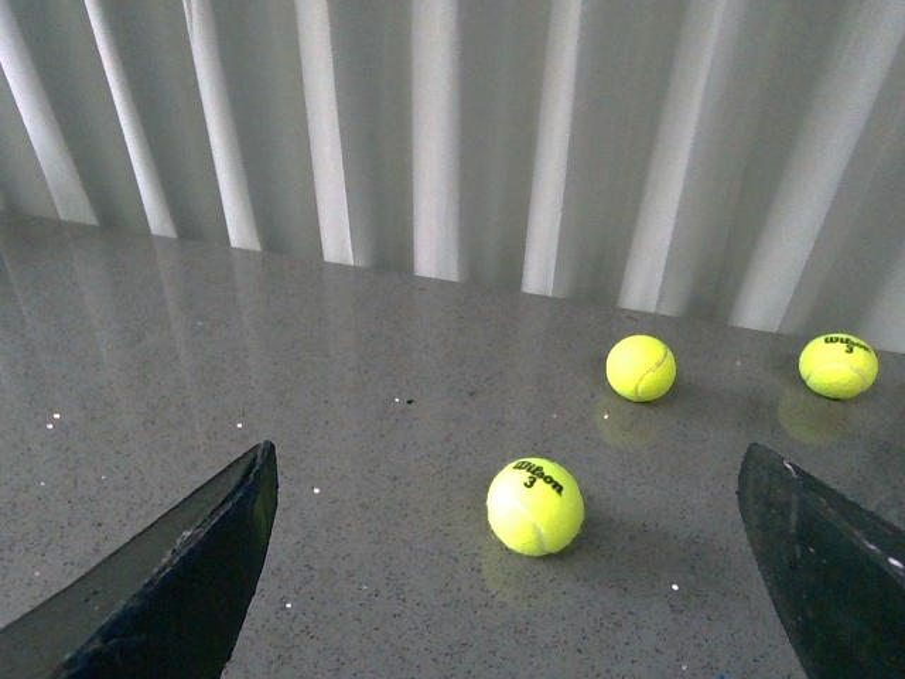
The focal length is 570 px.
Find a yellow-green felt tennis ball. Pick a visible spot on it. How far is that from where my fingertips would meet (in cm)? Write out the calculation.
Where the fingertips would meet: pixel (501, 466), depth ≈ 10.2 cm
Yellow-green felt tennis ball: pixel (535, 505), depth ≈ 37.5 cm
Ahead = object depth - fingertip depth = 37.5 - 10.2 = 27.3 cm
Right of the fingertips ≈ 4.6 cm
Down from the fingertips ≈ 8.4 cm
Straight-line distance = √(ahead² + right² + down²) = √(27.3² + 4.6² + 8.4²) = 28.9 cm
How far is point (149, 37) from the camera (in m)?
0.71
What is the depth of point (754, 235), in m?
0.66
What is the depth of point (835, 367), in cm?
56.4
